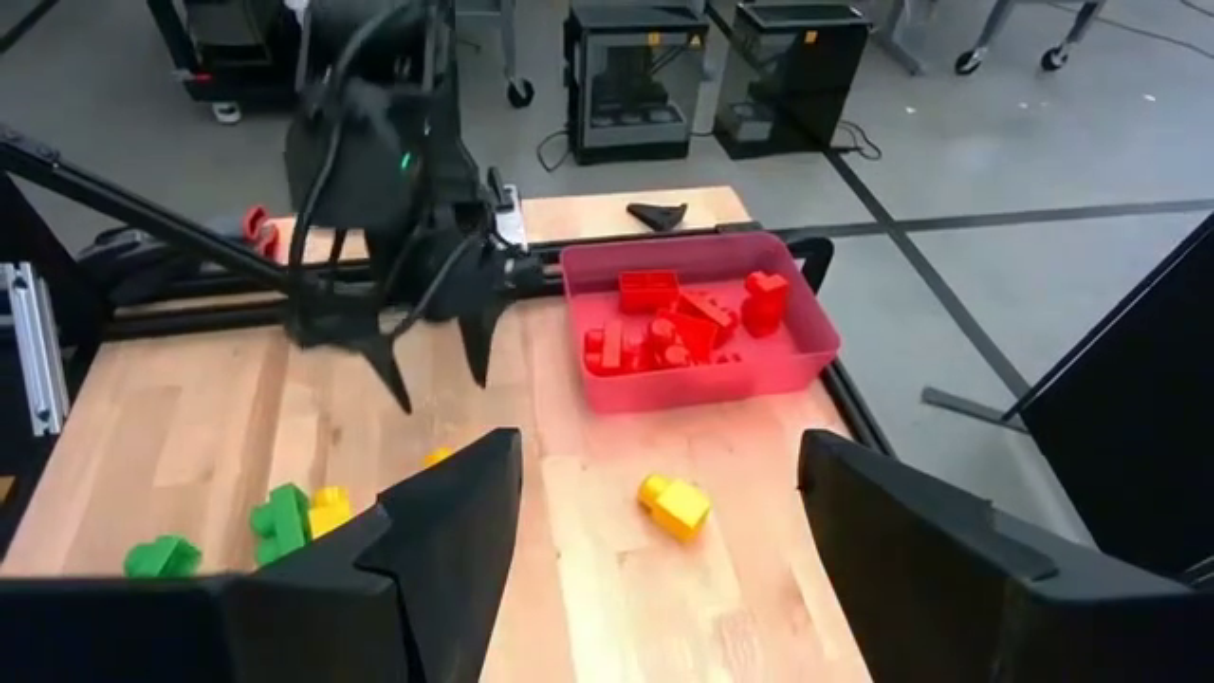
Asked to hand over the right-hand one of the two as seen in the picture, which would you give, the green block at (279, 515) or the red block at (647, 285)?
The red block
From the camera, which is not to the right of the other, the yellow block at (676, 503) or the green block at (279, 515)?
The green block
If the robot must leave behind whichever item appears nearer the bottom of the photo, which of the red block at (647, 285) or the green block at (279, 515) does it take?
The red block
